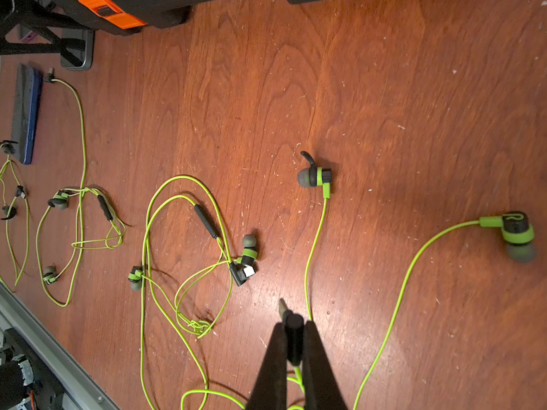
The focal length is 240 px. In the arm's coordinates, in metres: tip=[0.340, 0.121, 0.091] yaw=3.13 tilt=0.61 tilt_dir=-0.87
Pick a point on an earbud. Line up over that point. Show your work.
Earbud: at (513, 223)
Where the gripper would land: (345, 277)
Offset right in the picture ≈ 0.088 m
Offset up in the picture ≈ 0.041 m
Picture right, in the arm's axes = (cos(yaw), sin(yaw)) = (cos(3.13), sin(3.13)) = (-1.000, 0.012)
Picture up, in the arm's axes = (-sin(yaw), cos(yaw)) = (-0.012, -1.000)
Move = offset right * picture right + offset up * picture up = 0.088 * (-1.000, 0.012) + 0.041 * (-0.012, -1.000) = (-0.088, -0.040) m
Target = tip + move = (0.340, 0.121) + (-0.088, -0.040) = (0.252, 0.081) m
Length of the move = sqrt((-0.088)^2 + (-0.040)^2) = 0.097 m
Already lined up (within 0.02 m)? 0.097 >= 0.02, so no
